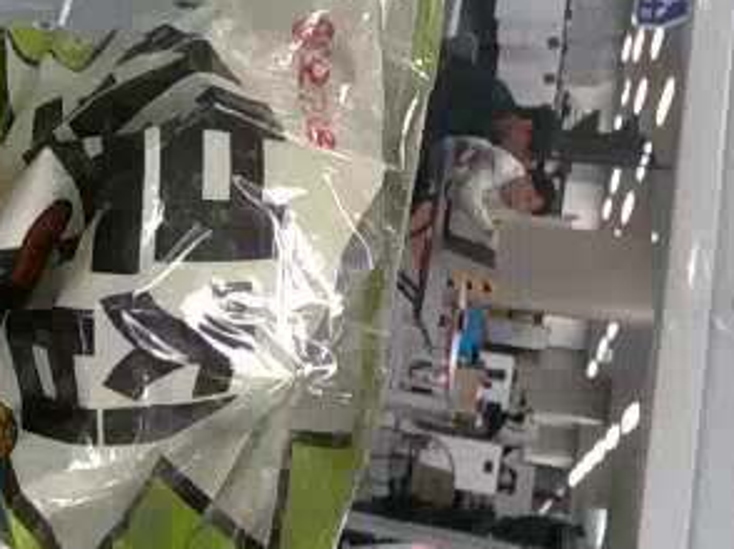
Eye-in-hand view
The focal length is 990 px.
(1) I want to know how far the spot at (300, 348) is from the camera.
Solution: Close to 19.1 cm.
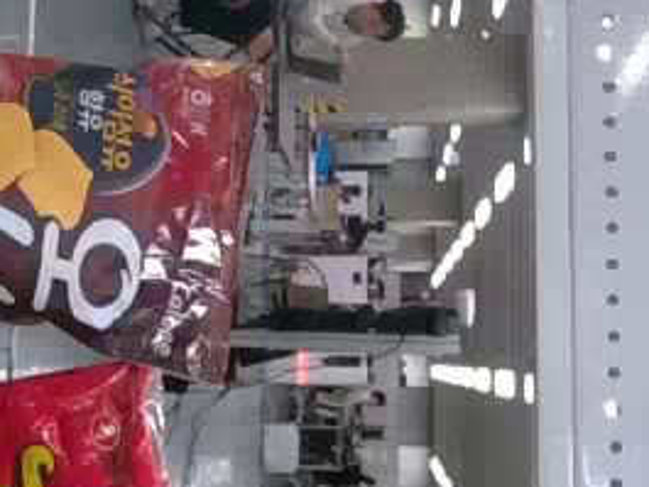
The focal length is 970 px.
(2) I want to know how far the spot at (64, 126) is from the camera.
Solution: Close to 40.8 cm.
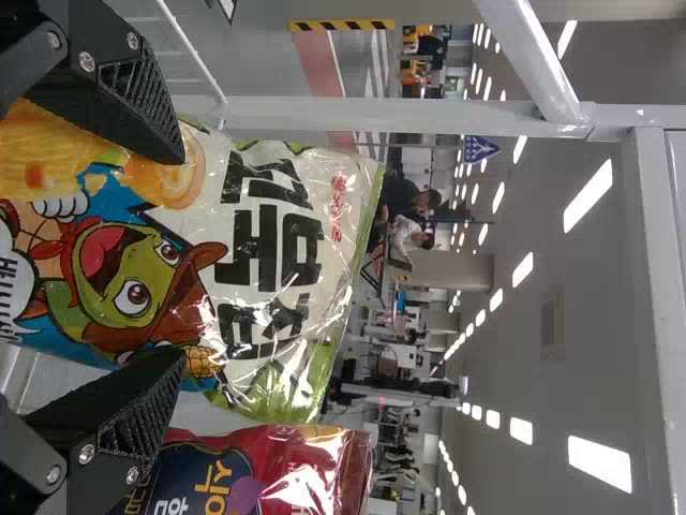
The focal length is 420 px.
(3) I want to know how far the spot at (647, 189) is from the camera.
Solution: Close to 21.5 cm.
